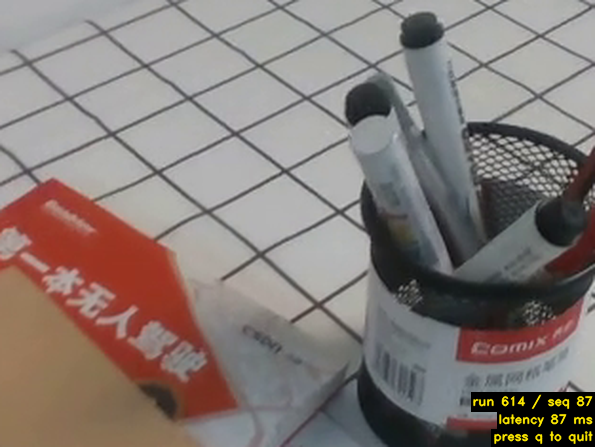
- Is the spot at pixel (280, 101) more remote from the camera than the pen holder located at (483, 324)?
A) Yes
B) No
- A
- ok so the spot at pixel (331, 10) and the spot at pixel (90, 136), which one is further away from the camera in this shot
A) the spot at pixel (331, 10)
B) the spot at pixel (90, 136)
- A
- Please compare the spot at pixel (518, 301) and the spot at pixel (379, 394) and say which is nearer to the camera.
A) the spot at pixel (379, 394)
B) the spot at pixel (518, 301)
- B
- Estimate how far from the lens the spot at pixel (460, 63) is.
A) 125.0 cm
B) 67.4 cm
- B
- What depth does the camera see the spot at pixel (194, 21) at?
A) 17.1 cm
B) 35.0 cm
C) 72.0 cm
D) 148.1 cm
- C
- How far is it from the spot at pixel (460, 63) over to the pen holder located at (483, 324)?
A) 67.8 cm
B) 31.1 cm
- B
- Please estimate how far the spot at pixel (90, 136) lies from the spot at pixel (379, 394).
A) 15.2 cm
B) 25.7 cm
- B
